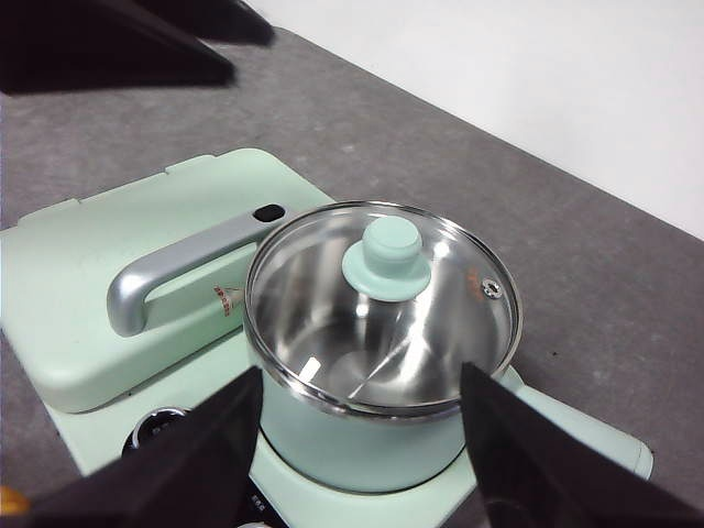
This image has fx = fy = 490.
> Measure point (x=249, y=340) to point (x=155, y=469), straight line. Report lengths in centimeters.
18.7 cm
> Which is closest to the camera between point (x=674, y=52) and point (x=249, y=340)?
point (x=249, y=340)
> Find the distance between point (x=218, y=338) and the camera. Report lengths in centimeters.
35.4 cm
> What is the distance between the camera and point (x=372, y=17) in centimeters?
82.5 cm
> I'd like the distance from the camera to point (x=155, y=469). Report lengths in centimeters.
7.7 cm
